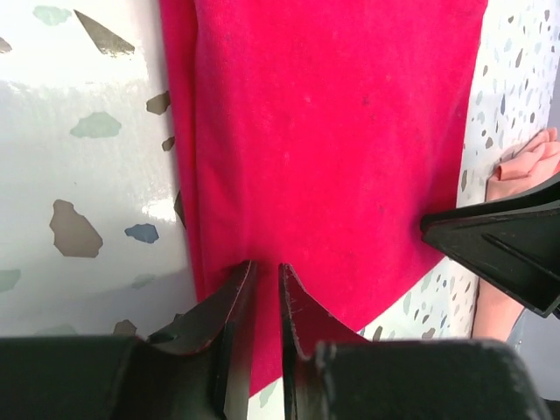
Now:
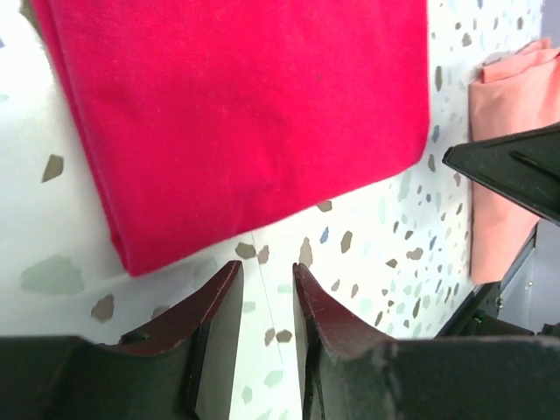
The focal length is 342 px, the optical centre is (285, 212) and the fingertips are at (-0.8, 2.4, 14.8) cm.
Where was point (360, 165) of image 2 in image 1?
[405, 277]
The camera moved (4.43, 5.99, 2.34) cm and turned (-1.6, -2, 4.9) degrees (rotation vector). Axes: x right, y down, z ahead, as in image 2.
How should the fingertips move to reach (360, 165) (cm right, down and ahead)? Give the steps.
In image 1: (405, 277)
Lens distortion: small
With the camera's turn undone = (405, 277) rotated by (1.6, 2, -4.9) degrees = (423, 257)
Disparity in y = 257 − 165 = 92 px
Pixels from centre = 257 − 212 = 45 px
Depth = (focal length × move down − pixels from centre × move ahead) / disparity = (342 × 5.99 − 45 × 2.34) / 92 = (2048.58 − 105.3) / 92 = 1943.28 / 92 = 21.1 cm
Right of the camera = (x − centre x) × depth / focal length = (360 − 285) × 21.1 / 342 = 4.6 cm
Down from the camera = (y − centre y) × depth / focal length = (165 − 212) × 21.1 / 342 = -2.9 cm
From the fingertips = (right, down, depth) − fingertips = (4.6, -2.9, 21.1) − (-0.8, 2.4, 14.8) = (5.4, -5.3, 6.3) cm
Between the fingers? no
